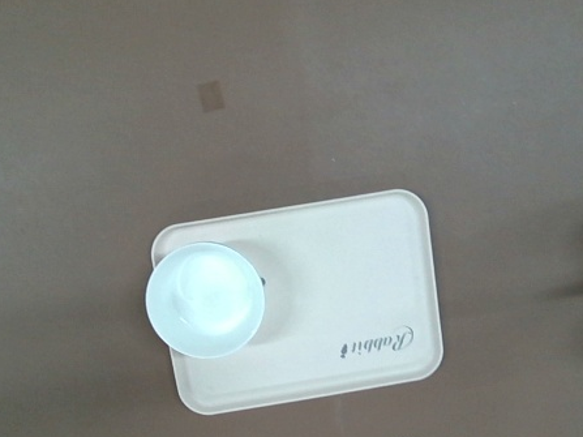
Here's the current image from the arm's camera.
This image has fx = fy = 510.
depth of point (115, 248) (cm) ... 55.1
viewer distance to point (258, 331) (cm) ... 56.3
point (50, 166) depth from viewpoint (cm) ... 54.3
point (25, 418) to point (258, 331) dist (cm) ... 28.8
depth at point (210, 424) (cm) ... 56.7
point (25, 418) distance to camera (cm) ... 55.5
